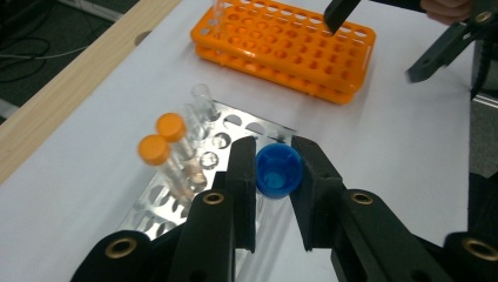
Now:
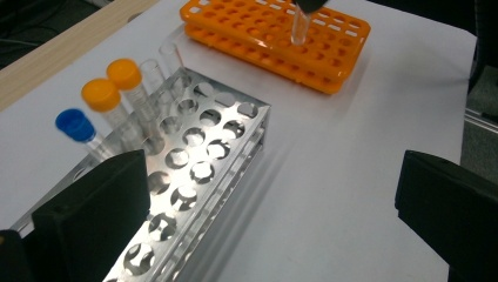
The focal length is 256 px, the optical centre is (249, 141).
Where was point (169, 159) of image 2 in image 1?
hidden
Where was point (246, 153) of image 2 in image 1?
hidden
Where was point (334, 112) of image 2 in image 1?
[347, 120]
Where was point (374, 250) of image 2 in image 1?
hidden
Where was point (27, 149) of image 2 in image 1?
[68, 186]
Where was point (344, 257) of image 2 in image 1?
hidden
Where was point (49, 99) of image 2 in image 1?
[78, 133]
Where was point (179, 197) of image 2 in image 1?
hidden
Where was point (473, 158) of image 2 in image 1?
[472, 132]
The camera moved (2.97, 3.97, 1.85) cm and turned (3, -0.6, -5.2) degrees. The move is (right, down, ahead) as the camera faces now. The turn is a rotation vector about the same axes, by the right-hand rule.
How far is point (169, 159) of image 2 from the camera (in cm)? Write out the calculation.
Same point in image 1: hidden, so can't triangulate
Depth ≈ 19.8 cm
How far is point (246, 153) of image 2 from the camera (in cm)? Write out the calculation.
Same point in image 1: hidden, so can't triangulate
Depth ≈ 23.6 cm
